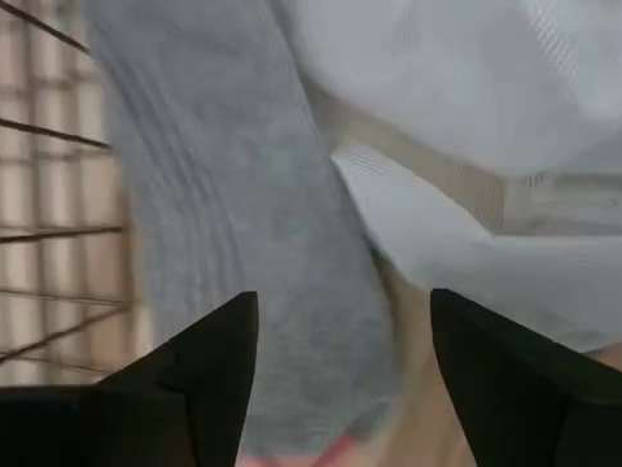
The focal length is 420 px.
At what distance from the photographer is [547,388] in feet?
0.204

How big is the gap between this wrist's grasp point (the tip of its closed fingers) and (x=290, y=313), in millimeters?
31

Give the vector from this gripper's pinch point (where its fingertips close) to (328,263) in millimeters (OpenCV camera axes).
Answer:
(-5, -11, 21)

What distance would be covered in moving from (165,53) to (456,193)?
0.353 ft

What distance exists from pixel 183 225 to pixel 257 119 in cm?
4.6

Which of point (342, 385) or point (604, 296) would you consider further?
point (342, 385)

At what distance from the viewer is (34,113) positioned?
172 mm

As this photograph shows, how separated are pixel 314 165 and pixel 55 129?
4.44 inches

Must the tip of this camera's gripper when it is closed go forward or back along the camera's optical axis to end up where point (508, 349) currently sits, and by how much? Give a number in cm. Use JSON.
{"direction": "back", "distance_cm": 3.7}

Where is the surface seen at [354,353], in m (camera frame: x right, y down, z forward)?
(0.013, 0.037, 0.129)

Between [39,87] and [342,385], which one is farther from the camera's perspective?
[39,87]

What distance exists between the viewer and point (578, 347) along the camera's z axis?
106mm

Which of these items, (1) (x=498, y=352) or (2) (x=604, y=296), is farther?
(2) (x=604, y=296)

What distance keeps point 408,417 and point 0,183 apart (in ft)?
0.630

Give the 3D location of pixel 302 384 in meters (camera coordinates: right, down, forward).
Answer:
(-0.003, 0.049, 0.136)

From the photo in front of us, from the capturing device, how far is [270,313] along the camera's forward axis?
138 millimetres

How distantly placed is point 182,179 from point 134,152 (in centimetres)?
2.3

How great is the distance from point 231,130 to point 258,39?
0.029m

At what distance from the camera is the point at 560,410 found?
0.060 metres

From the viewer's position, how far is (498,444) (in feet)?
0.249

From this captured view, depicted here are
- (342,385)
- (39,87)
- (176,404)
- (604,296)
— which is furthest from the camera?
(39,87)

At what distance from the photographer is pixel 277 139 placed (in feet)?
0.432

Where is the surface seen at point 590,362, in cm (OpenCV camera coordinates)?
(4.5, 2.1, 6.7)

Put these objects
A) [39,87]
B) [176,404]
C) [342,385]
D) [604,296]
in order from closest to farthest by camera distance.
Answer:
[176,404]
[604,296]
[342,385]
[39,87]

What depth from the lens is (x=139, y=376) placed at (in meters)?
0.062

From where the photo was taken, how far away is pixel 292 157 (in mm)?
131

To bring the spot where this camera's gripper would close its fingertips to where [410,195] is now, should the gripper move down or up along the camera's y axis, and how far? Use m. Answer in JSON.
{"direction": "up", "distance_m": 0.031}
